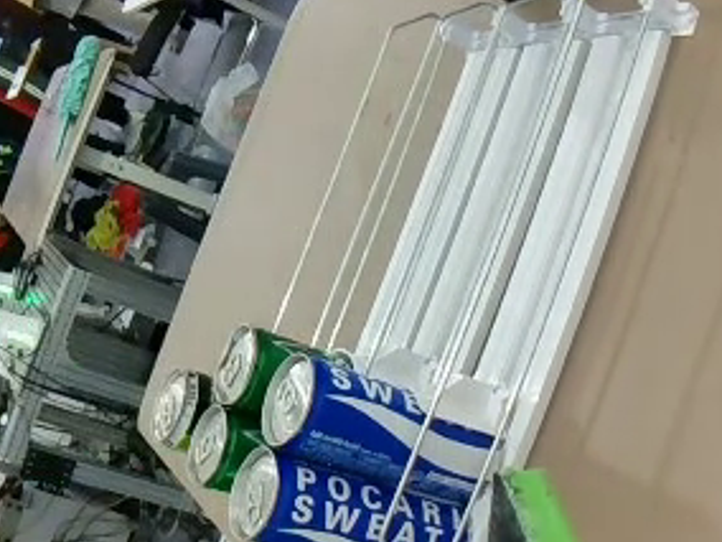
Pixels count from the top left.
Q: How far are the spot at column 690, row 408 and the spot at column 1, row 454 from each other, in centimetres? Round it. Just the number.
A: 247
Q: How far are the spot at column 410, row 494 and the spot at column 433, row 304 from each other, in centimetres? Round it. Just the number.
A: 18
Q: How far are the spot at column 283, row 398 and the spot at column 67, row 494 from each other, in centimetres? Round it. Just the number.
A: 272
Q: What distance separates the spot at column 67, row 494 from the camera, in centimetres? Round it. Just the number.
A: 294
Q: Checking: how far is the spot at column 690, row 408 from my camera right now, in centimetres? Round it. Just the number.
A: 43
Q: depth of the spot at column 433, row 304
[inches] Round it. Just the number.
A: 25
